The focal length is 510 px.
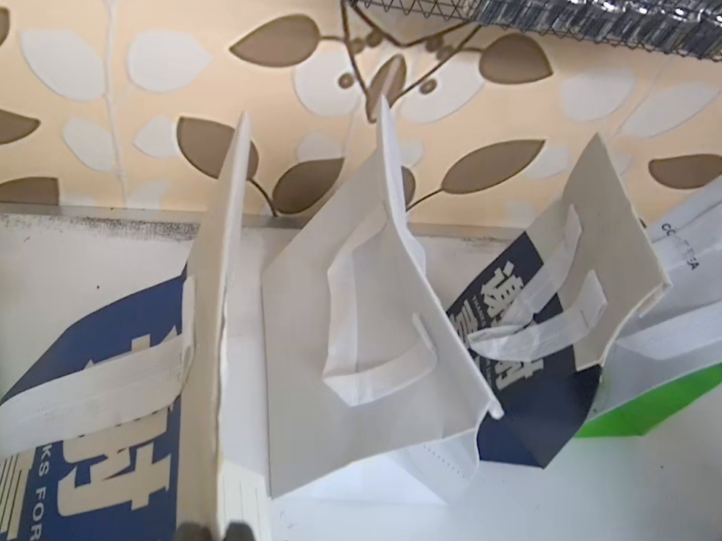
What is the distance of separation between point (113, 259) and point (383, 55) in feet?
1.132

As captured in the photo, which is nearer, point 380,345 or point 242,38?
point 380,345

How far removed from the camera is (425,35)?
52.3 cm

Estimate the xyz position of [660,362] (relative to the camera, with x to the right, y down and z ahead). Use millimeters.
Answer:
(227, 69, 499)

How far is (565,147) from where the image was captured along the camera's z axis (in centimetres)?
68.7

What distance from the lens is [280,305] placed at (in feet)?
1.681

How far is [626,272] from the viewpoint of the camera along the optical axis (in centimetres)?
36.1

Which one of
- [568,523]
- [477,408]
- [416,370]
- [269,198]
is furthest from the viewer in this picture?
[269,198]

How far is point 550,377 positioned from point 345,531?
20.2 cm

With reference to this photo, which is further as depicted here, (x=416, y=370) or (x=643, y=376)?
(x=643, y=376)

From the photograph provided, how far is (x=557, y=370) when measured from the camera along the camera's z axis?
1.362 ft

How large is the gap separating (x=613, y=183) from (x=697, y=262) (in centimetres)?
16.6

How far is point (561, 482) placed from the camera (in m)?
0.556

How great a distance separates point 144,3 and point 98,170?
19.7cm

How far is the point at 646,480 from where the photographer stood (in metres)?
0.591

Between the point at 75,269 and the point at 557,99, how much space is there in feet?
1.802

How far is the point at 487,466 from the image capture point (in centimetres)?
53.7

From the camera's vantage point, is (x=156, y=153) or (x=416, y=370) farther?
(x=156, y=153)

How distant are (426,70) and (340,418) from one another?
0.344m

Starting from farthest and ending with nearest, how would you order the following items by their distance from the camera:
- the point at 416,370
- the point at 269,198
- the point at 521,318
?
the point at 269,198 → the point at 521,318 → the point at 416,370

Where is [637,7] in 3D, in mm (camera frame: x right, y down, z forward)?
(156, -149, 364)

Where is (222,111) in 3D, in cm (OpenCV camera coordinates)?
(-14.7, -15.8, 52.2)

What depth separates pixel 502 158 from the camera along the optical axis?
26.65 inches
